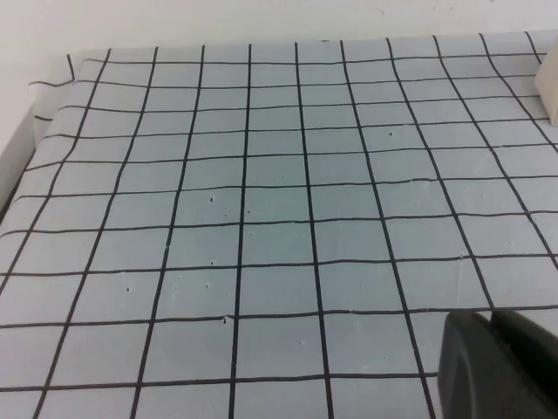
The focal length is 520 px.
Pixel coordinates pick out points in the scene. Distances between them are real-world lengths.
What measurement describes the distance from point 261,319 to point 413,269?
102mm

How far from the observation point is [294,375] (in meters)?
0.280

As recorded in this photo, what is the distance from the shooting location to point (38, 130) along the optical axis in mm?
490

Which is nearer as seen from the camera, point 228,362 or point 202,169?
point 228,362

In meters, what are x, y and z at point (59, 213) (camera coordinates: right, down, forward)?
(-0.155, -0.002, 0.381)

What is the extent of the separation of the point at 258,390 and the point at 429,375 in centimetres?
9.0

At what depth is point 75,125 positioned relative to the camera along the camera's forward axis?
0.467 metres

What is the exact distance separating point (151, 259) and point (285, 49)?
31.3 cm

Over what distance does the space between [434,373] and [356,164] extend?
183 mm

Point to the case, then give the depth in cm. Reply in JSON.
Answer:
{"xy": [548, 87], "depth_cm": 44.2}

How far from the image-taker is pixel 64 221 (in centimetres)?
37.5

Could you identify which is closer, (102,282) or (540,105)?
(102,282)

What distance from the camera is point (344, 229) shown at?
36.0 cm

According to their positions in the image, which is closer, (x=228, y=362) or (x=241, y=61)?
(x=228, y=362)

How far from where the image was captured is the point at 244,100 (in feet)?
1.611

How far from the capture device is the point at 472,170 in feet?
1.316

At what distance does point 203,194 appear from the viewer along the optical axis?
393 mm

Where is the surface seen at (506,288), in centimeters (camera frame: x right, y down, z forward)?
(13.8, 4.3, 31.8)
